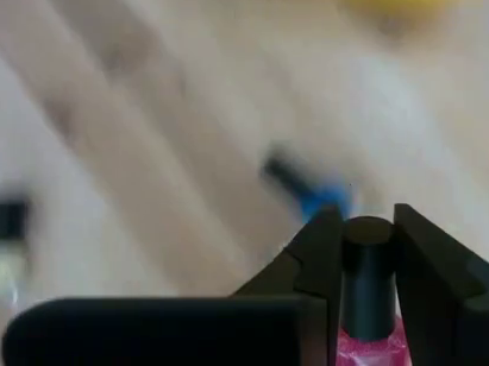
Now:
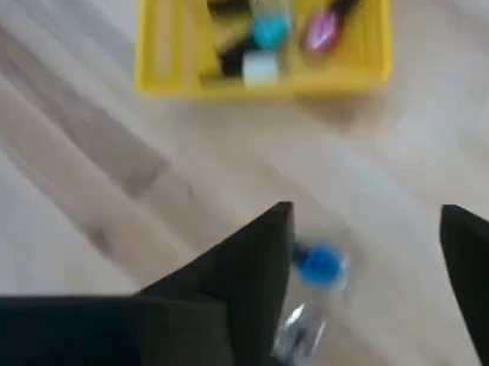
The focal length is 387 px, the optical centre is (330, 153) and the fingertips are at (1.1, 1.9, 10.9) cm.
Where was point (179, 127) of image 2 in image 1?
out of view
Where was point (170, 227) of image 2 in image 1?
[149, 122]
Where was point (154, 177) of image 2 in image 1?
[139, 57]
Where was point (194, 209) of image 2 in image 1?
[182, 106]
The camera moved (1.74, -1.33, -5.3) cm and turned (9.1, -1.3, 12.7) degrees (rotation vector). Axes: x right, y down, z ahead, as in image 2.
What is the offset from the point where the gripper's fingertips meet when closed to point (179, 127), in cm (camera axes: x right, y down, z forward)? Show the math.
Same point in image 1: out of view, so can't triangulate
Depth by eye ≈ 28.6 cm
Right of the camera = (x − centre x) × depth ÷ focal length = (179 − 330) × 28.6 ÷ 387 = -11.2 cm
Down from the camera = (y − centre y) × depth ÷ focal length = (127 − 153) × 28.6 ÷ 387 = -1.9 cm
Offset = (right, down, depth) − fingertips = (-11.2, -1.9, 28.6) − (1.1, 1.9, 10.9) = (-12.3, -3.8, 17.7) cm
Between the fingers? no
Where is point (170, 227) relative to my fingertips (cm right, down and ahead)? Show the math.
Same point in image 1: (149, 122)
Lens distortion: small
With the camera's turn undone = (149, 122) rotated by (-9.1, 1.3, -12.7) degrees = (163, 223)
Shift in x = 163 − 170 = -7 px, too small to triangulate
Depth by eye ≈ 27.6 cm
Right of the camera = (x − centre x) × depth ÷ focal length = (170 − 330) × 27.6 ÷ 387 = -11.4 cm
Down from the camera = (y − centre y) × depth ÷ focal length = (227 − 153) × 27.6 ÷ 387 = 5.3 cm
Offset = (right, down, depth) − fingertips = (-11.4, 5.3, 27.6) − (1.1, 1.9, 10.9) = (-12.5, 3.4, 16.7) cm
Between the fingers? no
